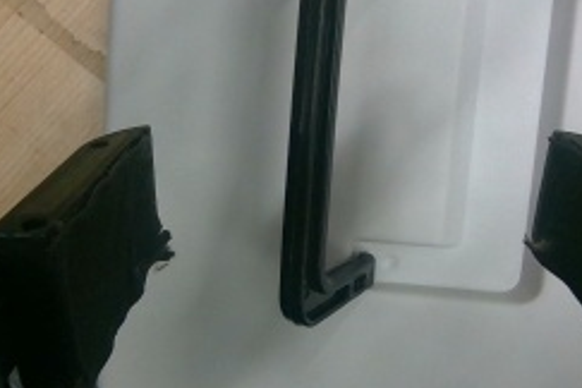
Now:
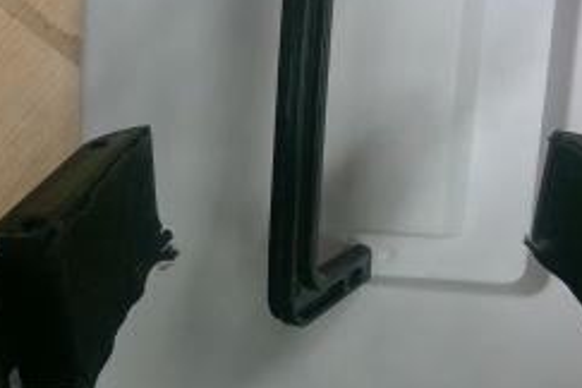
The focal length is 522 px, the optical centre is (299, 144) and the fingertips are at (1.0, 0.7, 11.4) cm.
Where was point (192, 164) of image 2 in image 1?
[207, 172]
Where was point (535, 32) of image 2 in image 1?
[531, 54]
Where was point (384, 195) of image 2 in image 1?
[387, 204]
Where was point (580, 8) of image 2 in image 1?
[573, 33]
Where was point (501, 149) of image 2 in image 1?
[499, 164]
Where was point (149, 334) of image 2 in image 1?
[161, 332]
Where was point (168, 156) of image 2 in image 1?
[186, 167]
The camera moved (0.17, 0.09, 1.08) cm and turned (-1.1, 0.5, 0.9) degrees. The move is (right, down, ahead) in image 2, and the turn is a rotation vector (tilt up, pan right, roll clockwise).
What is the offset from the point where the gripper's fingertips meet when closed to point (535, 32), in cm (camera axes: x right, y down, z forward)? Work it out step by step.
Match in image 1: (531, 54)
Lens distortion: small
Without the rotation = (531, 54) rotated by (1.1, -0.5, -0.9) degrees = (525, 40)
Shift in x = 525 - 535 = -10 px
Pixels from centre = 525 - 299 = 226 px
Depth = (focal length * move right - pixels from centre * move ahead) / shift = (522 * 0.17 - 226 * 1.08) / (-10) = (88.74 - 244.08) / (-10) = -155.34 / (-10) = 15.5 cm
Right of the camera = (x - centre x) * depth / focal length = (535 - 299) * 15.5 / 522 = 7.0 cm
Down from the camera = (y - centre y) * depth / focal length = (32 - 144) * 15.5 / 522 = -3.3 cm
From the fingertips = (right, down, depth) - fingertips = (7.0, -3.3, 15.5) - (1.0, 0.7, 11.4) = (6.0, -4.0, 4.1) cm
If I closed now, would that point be between the fingertips? no
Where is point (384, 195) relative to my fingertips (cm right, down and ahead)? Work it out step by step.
Match in image 1: (387, 204)
Lens distortion: small
Without the rotation = (387, 204) rotated by (1.1, -0.5, -0.9) degrees = (383, 192)
Shift in y = 192 - 195 = -3 px, too small to triangulate
Depth by eye ≈ 15.7 cm
Right of the camera = (x - centre x) * depth / focal length = (384 - 299) * 15.7 / 522 = 2.6 cm
Down from the camera = (y - centre y) * depth / focal length = (195 - 144) * 15.7 / 522 = 1.5 cm
From the fingertips = (right, down, depth) - fingertips = (2.6, 1.5, 15.7) - (1.0, 0.7, 11.4) = (1.6, 0.8, 4.3) cm
If I closed now, would that point be between the fingertips? no
